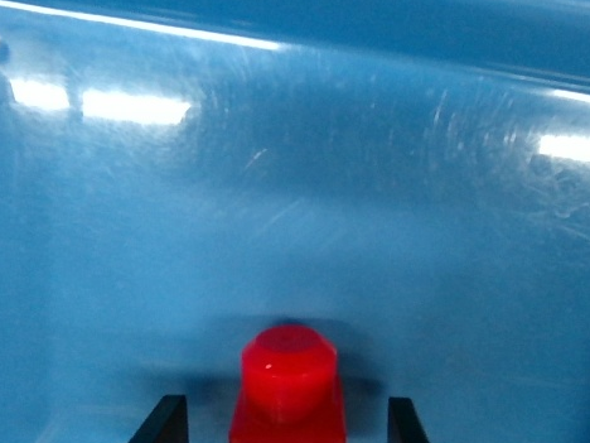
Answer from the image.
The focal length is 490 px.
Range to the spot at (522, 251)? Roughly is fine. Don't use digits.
One hundred forty-two millimetres.
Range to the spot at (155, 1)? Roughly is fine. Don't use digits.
One hundred twenty-six millimetres.
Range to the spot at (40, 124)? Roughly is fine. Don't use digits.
One hundred thirty-eight millimetres.
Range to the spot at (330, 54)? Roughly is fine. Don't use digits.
One hundred thirty-two millimetres.
